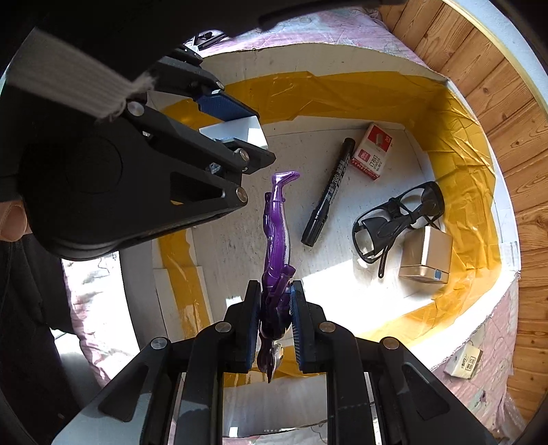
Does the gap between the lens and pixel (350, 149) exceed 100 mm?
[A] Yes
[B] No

A

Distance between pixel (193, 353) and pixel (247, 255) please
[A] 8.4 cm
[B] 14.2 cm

B

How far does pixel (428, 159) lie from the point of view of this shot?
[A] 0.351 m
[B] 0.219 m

B

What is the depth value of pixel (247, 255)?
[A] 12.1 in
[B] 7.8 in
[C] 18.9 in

B

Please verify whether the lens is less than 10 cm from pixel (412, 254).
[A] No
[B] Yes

A

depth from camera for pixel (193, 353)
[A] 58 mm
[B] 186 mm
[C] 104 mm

A

